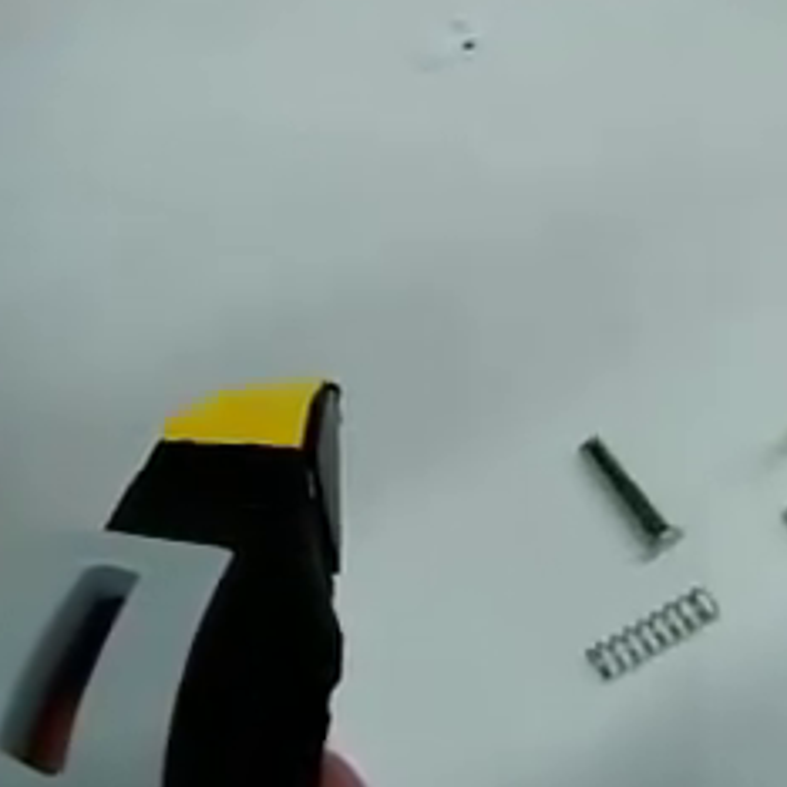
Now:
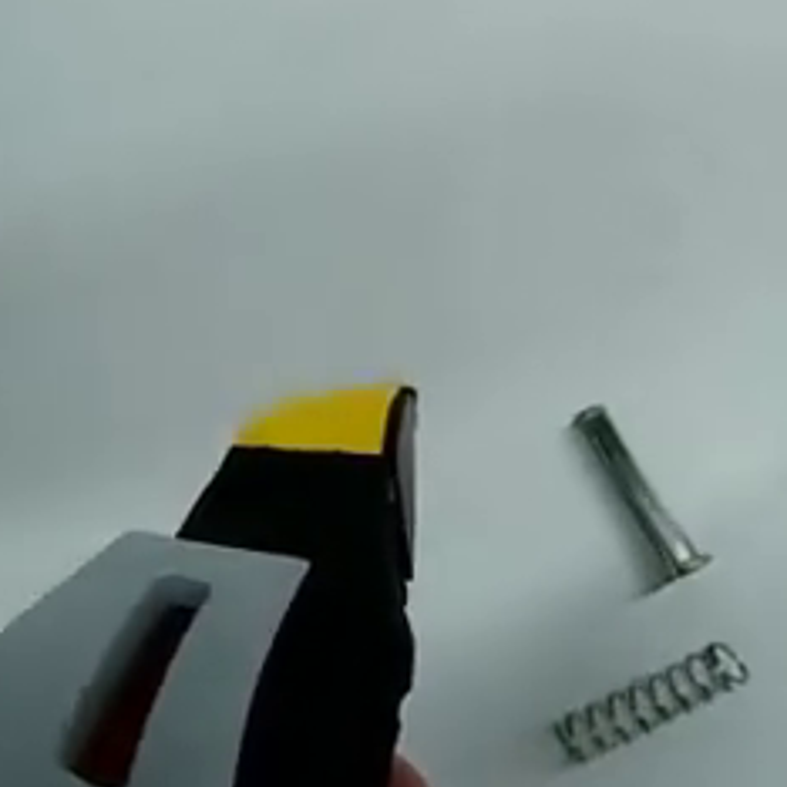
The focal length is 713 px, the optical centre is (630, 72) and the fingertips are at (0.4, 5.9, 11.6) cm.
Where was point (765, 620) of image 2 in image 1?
[734, 571]
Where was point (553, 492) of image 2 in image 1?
[564, 503]
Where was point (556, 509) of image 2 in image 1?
[568, 514]
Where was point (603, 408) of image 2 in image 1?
[598, 437]
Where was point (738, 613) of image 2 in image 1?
[713, 567]
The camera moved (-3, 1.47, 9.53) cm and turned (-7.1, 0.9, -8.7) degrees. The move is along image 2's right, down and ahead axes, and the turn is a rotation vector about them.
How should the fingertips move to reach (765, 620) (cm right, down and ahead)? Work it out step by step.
Match in image 1: (734, 571)
Lens distortion: large, but it has little effect on this depth
Corrected for the turn = (734, 571) rotated by (7.1, -0.9, 8.7) degrees = (651, 457)
Parallax in y = 457 - 620 = -163 px
Pixels from centre = 457 - 72 = 385 px
Depth = (focal length * move down - pixels from centre * move ahead) / parallax = (713 * 1.47 - 385 * 9.53) / (-163) = (1048.11 - 3669.05) / (-163) = -2620.94 / (-163) = 16.1 cm
Right of the camera ~ 3.9 cm
Down from the camera ~ 16.1 cm
From the fingertips = (right, down, depth) - fingertips = (3.9, 16.1, 16.1) - (0.4, 5.9, 11.6) = (3.5, 10.2, 4.5) cm
Between the fingers? no
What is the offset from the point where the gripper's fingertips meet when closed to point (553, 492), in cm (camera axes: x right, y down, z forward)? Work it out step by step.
Match in image 1: (564, 503)
Lens distortion: too large to triangulate
Depth by eye ~ 18.2 cm
Right of the camera ~ -2.3 cm
Down from the camera ~ 12.3 cm
From the fingertips = (right, down, depth) - fingertips = (-2.3, 12.3, 18.2) - (0.4, 5.9, 11.6) = (-2.7, 6.4, 6.6) cm
Between the fingers? no
